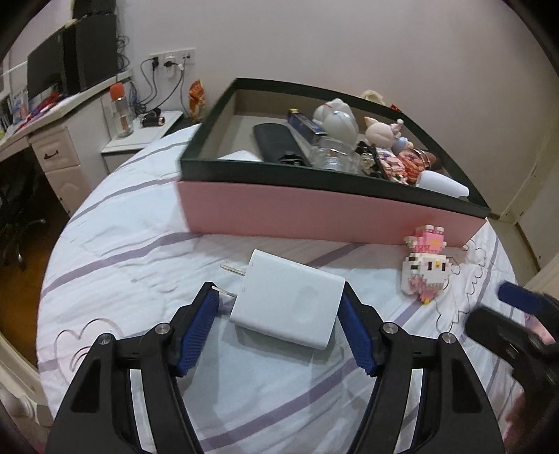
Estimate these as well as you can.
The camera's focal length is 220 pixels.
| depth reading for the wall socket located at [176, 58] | 0.717 meters |
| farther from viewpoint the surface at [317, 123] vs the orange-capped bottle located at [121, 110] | the orange-capped bottle located at [121, 110] |
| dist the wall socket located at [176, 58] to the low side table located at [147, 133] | 0.418 meters |
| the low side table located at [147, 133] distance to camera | 0.767 meters |
